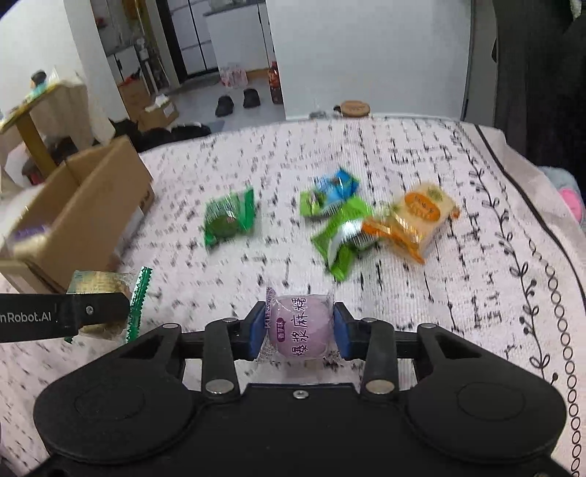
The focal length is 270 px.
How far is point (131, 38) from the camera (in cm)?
187.2
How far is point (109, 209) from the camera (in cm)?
24.6
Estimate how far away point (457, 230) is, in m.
0.222
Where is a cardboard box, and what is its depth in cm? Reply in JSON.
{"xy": [88, 201], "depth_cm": 21.7}
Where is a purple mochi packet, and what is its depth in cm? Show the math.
Location: (300, 321)
Edges: (297, 358), (300, 294)
Span in pixels = sqrt((300 - 297)^2 + (358 - 294)^2) = 64 px
Physical span: about 3.1 cm
Depth = focal length * physical span / span in pixels = 270 * 3.1 / 64 = 13.1 cm
